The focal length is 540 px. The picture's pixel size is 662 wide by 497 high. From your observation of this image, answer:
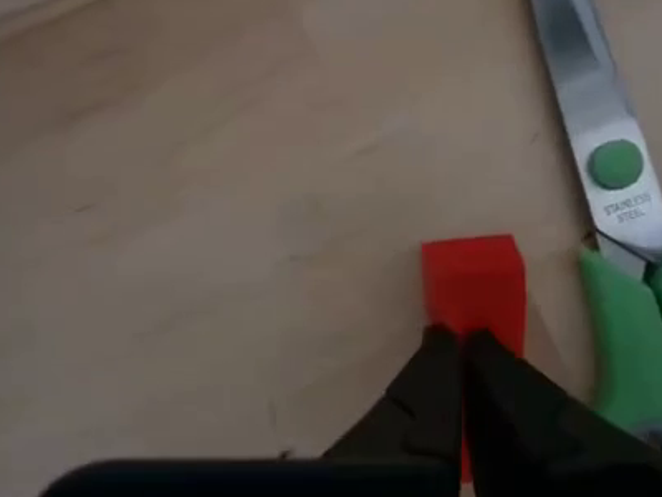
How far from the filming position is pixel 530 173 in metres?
0.103

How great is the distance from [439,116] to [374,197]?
0.020 metres

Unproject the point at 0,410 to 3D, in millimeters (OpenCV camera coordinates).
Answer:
(-63, 31, 112)

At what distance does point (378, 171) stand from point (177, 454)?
6.9 centimetres

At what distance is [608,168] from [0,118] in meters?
0.115

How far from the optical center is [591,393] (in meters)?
0.106

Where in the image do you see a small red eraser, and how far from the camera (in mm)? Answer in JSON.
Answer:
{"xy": [472, 275], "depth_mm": 96}

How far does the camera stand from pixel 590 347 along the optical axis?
105 millimetres

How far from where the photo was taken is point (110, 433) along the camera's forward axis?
11.2cm

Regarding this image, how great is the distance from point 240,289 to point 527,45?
0.073 m

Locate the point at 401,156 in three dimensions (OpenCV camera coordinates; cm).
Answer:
(1.4, -1.8, 10.4)

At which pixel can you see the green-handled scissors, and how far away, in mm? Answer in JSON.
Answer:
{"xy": [657, 308], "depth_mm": 100}

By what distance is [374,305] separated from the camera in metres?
0.106

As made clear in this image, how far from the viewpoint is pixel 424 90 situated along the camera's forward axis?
103 mm

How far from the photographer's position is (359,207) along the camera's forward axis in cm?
10.5

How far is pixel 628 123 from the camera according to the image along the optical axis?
0.099 metres
